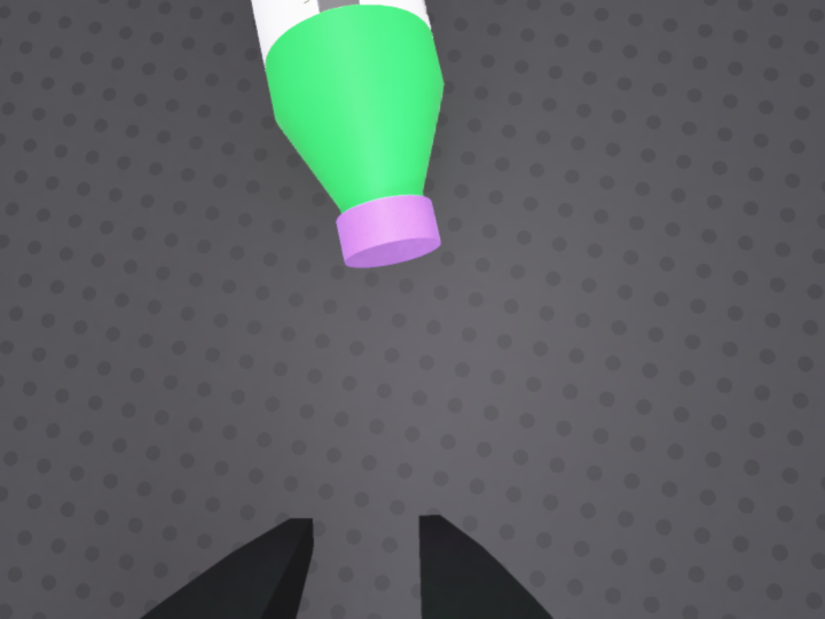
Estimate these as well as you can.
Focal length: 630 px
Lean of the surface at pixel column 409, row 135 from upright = 42 degrees
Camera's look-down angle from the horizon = 82 degrees
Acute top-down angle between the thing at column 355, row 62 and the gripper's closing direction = 79 degrees
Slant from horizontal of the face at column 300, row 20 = 23 degrees
